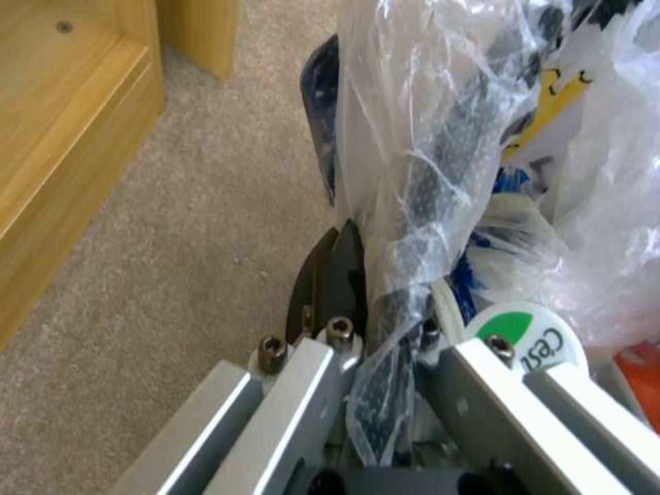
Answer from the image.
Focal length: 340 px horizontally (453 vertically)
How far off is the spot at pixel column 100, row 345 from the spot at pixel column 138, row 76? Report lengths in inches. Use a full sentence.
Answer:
A string stretched from the spot at pixel column 138, row 76 to the spot at pixel column 100, row 345 would measure 8.3 inches.
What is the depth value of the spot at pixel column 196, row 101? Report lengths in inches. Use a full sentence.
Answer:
The spot at pixel column 196, row 101 sits 17.9 inches from the camera.
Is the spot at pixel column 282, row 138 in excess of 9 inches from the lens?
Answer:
Yes
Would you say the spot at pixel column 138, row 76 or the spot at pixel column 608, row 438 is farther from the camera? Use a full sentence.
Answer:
As for the spot at pixel column 138, row 76 and the spot at pixel column 608, row 438, the farther away is the spot at pixel column 138, row 76.
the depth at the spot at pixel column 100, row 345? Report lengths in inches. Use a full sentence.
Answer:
The spot at pixel column 100, row 345 is at a depth of 12.9 inches.
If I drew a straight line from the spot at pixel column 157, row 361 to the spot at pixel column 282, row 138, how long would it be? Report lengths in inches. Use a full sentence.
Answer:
Taking depth into account, the spot at pixel column 157, row 361 and the spot at pixel column 282, row 138 are 10.8 inches apart.
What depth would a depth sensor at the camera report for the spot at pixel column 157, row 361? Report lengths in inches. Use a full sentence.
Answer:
As far as I can tell, the spot at pixel column 157, row 361 is 13.4 inches from the camera.
